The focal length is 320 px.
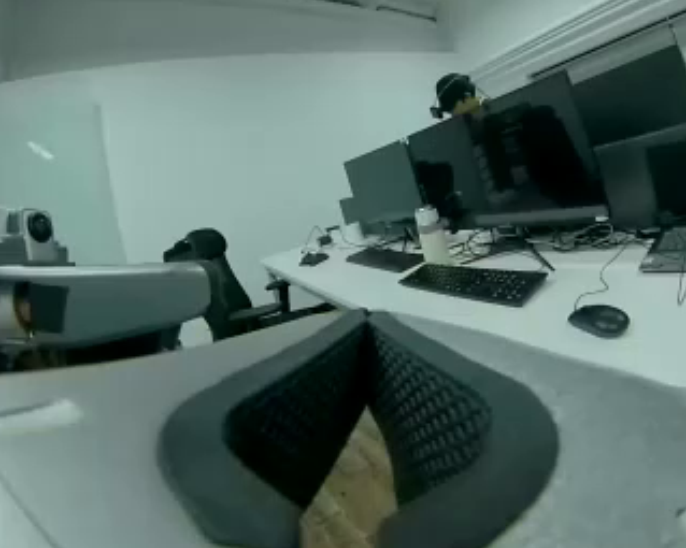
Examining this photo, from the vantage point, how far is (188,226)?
2468 millimetres

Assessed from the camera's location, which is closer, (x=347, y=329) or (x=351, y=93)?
(x=347, y=329)

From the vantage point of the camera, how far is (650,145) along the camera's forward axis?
1.818 feet

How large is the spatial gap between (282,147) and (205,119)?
71.5 centimetres

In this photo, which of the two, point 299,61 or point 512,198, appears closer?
point 512,198

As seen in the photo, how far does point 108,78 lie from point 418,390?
3105 mm

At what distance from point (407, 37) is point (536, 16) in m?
1.58

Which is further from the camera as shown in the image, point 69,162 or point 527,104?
point 69,162

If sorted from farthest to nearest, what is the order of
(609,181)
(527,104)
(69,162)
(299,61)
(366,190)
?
(299,61) → (69,162) → (366,190) → (609,181) → (527,104)

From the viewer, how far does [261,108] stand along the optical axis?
8.486 feet

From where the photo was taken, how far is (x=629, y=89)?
635mm

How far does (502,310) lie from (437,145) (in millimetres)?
570

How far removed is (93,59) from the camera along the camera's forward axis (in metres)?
1.92

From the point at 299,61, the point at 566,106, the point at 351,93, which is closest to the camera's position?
the point at 566,106

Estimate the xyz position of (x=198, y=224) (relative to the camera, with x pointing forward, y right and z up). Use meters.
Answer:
(2.501, -1.146, 0.341)

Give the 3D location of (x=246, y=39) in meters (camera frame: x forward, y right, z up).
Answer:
(2.427, -0.968, 2.094)

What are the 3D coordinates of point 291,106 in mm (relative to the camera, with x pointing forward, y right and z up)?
(2702, -507, 1508)

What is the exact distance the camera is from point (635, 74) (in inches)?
23.51

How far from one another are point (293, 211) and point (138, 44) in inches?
79.43

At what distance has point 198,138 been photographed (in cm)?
240.1

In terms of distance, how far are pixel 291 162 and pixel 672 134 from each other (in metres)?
2.68

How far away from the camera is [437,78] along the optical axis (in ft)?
11.19

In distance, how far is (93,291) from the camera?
116mm
